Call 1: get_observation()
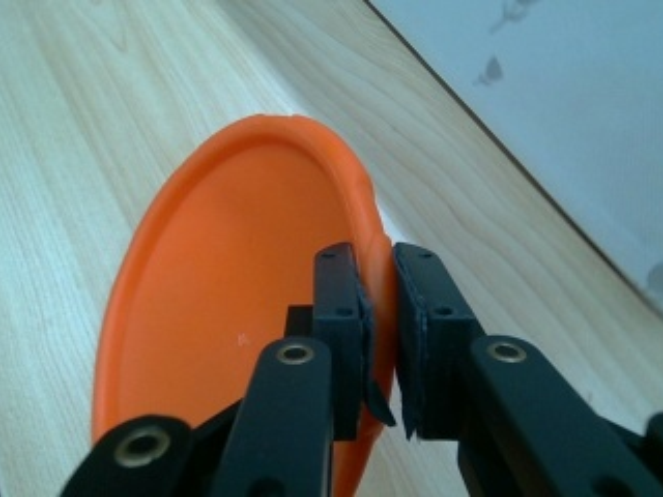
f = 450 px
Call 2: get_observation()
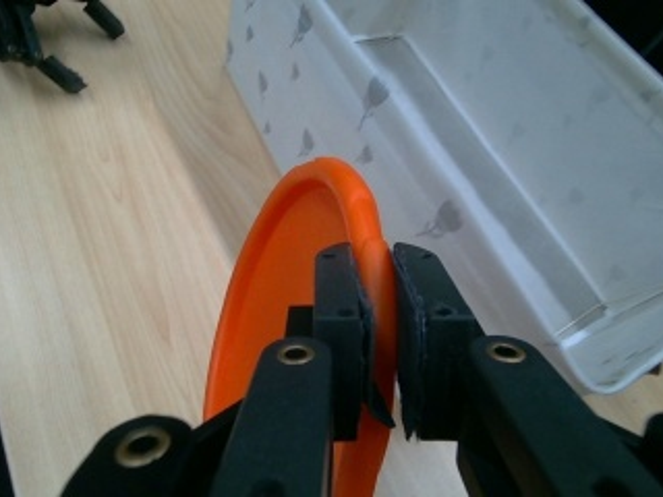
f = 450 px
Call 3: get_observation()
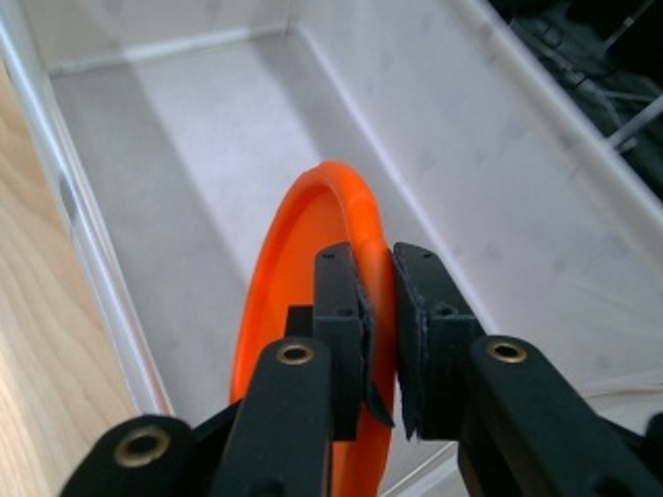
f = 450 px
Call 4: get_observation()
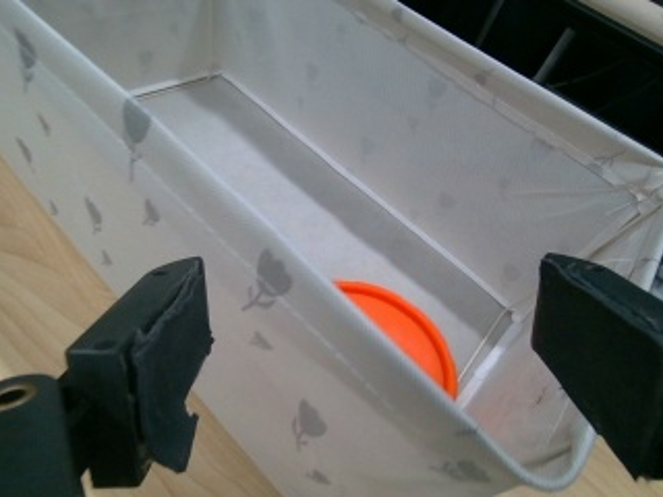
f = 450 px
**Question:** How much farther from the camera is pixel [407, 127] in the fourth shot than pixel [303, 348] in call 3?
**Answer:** 0.36 m

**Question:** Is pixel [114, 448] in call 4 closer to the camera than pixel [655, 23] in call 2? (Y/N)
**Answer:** Y

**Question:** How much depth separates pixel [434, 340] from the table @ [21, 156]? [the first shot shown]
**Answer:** Approx. 0.16 m

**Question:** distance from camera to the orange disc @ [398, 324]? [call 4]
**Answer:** Approx. 0.39 m

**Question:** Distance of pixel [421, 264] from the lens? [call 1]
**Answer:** Approx. 0.10 m

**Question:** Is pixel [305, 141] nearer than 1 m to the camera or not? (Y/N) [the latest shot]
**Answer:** Y

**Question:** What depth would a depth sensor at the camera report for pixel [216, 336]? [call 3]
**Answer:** Approx. 0.35 m

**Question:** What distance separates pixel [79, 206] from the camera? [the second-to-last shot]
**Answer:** Approx. 0.17 m

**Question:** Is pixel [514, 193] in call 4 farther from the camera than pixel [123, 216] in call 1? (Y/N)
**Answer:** Y

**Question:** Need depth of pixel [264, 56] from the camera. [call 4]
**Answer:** Approx. 0.51 m

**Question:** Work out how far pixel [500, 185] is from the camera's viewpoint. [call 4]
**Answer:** Approx. 0.39 m

